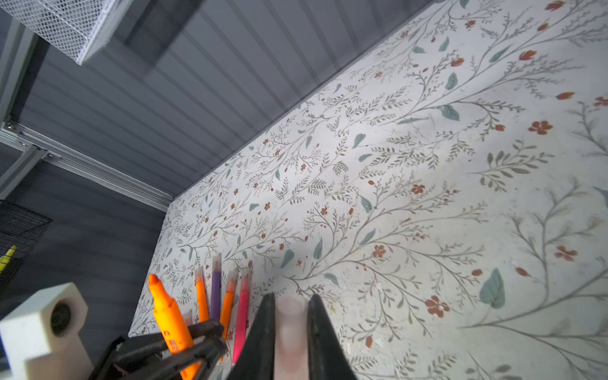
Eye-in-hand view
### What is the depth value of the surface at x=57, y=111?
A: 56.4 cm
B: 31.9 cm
A: 56.4 cm

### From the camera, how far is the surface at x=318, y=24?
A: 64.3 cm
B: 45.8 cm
B: 45.8 cm

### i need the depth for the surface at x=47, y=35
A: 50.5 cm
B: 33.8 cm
B: 33.8 cm

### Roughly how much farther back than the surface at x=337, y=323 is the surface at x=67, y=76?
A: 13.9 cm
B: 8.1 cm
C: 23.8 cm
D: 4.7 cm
C: 23.8 cm

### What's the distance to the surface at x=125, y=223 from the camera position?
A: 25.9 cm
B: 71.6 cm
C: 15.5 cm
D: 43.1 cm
B: 71.6 cm

